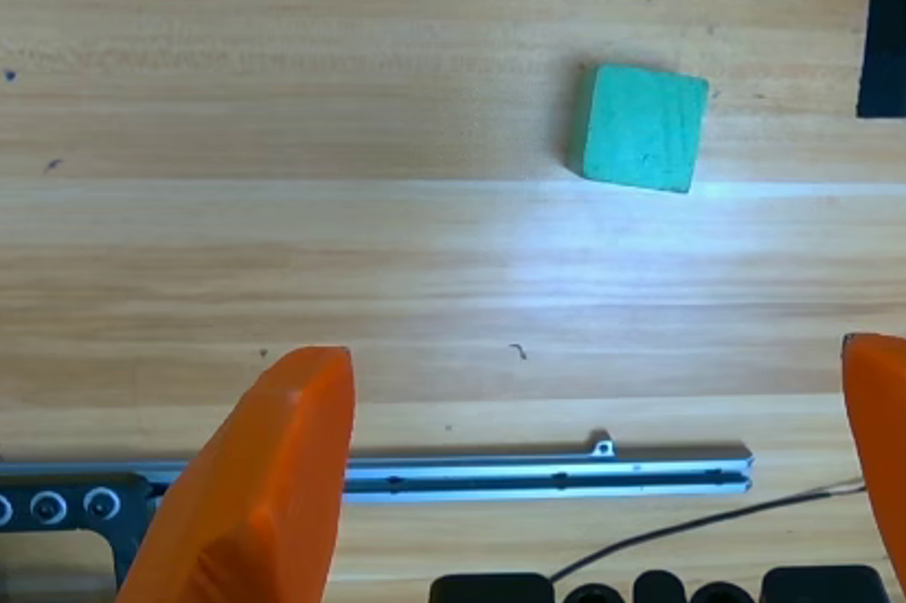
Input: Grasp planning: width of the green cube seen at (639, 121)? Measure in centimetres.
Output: about 4.4 centimetres
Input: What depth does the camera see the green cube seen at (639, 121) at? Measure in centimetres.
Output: about 30.2 centimetres
